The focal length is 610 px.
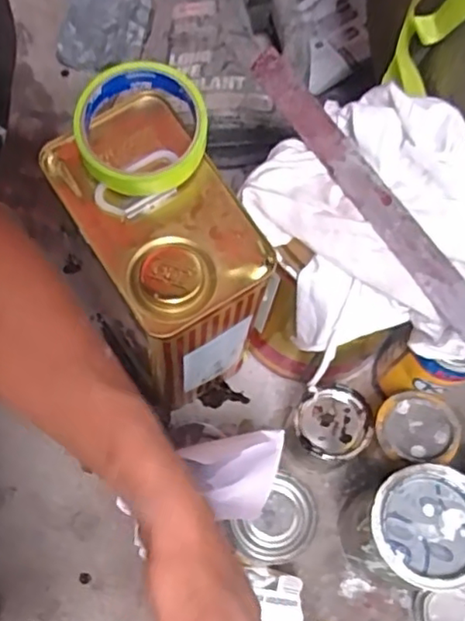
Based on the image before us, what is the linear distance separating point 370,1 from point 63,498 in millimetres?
547

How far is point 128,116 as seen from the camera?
0.47 m

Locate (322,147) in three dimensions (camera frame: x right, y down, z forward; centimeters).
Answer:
(6.6, -11.9, 50.6)

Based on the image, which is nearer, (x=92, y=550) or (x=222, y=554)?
(x=222, y=554)

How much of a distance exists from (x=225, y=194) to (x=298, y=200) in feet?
0.24

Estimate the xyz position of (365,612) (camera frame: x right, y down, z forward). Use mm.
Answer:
(126, 292, 566)

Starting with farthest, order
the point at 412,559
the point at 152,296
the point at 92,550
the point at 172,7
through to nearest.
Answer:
the point at 172,7 → the point at 92,550 → the point at 412,559 → the point at 152,296

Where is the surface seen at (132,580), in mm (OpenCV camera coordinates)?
(-99, 266, 561)

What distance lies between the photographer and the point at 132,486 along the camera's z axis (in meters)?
0.30

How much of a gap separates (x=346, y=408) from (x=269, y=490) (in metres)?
0.15

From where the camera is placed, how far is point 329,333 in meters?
0.48

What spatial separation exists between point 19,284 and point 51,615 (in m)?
0.38

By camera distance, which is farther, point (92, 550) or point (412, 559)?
point (92, 550)

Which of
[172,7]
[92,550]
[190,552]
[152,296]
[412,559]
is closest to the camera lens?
[190,552]

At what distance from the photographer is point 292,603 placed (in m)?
0.56

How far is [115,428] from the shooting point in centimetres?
31.4

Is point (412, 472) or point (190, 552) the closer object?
point (190, 552)

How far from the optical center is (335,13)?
2.786 ft

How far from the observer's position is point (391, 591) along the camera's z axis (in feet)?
1.89

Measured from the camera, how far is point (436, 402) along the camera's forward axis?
59.6 cm

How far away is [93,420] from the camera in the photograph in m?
0.32

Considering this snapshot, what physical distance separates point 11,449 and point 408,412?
1.305ft

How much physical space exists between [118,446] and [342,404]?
0.33 m
